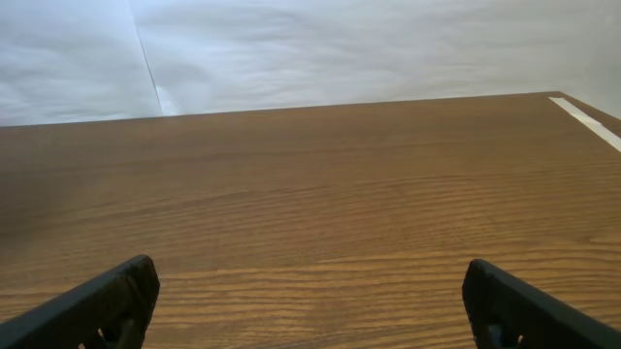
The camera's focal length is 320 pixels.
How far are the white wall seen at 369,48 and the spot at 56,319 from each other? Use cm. 59.2
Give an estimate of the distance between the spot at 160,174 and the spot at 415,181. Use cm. 35.0
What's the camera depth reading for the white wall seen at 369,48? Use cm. 57.1
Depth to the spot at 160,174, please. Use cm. 44.8
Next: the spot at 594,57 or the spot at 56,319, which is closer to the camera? spot at 56,319
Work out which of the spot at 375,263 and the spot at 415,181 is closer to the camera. spot at 375,263
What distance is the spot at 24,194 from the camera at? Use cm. 42.0
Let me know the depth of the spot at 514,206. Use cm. 36.1
